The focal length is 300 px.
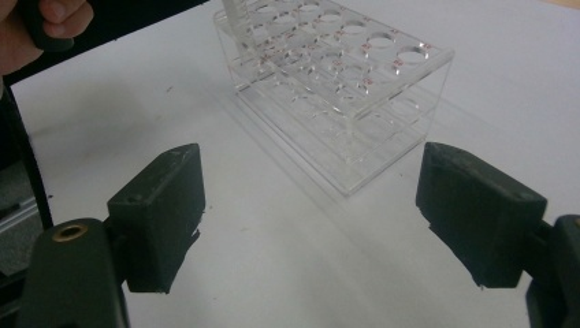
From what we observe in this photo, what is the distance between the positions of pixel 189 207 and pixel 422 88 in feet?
0.771

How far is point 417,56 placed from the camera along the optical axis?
0.565 feet

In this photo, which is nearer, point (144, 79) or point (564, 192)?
point (564, 192)

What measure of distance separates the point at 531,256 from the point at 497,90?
0.737 feet

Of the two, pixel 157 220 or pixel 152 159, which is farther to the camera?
pixel 152 159

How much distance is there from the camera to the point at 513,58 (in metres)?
0.266

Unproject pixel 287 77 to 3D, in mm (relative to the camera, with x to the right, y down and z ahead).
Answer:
(-1, -53, 181)

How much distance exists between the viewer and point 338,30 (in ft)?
0.651

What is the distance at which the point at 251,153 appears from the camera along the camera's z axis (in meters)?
0.232

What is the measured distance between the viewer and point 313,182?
0.210 metres

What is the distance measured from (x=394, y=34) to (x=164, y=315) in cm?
21.6

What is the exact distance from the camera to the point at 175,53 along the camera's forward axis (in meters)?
0.337

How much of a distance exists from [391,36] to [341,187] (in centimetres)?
10.3

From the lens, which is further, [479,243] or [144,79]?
[144,79]

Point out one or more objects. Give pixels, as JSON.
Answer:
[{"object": "clear rack", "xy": [342, 88]}]

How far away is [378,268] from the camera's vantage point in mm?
168

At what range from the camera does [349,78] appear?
0.166 metres

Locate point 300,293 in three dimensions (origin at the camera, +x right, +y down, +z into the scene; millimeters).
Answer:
(6, 72, 165)
